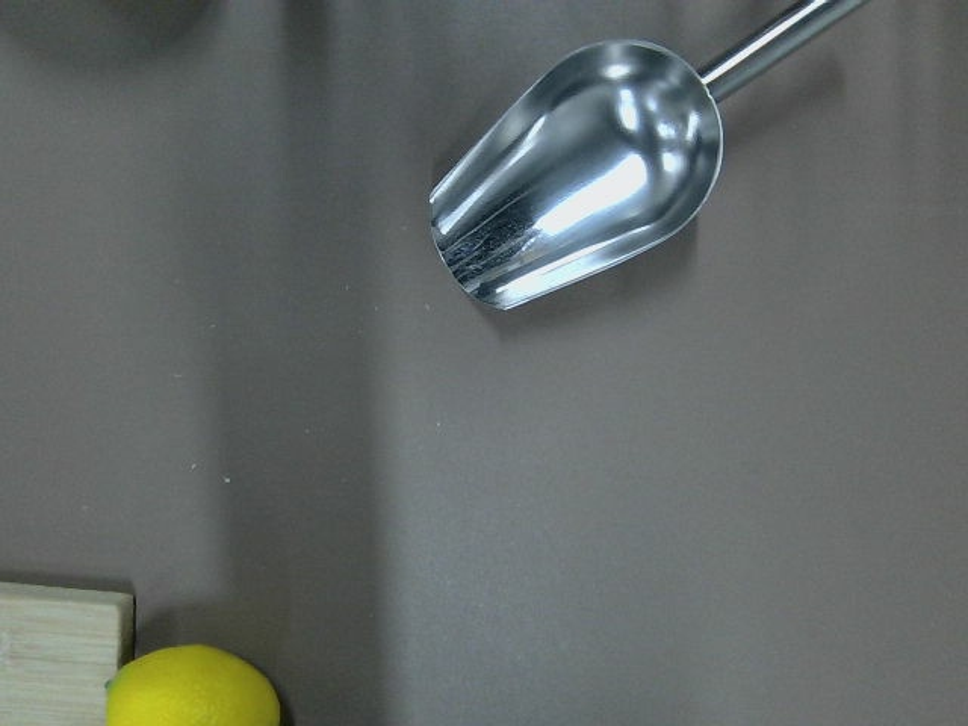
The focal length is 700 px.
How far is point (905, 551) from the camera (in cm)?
37.8
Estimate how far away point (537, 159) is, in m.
0.34
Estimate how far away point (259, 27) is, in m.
0.36
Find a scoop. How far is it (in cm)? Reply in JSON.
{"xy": [584, 173], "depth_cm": 34.4}
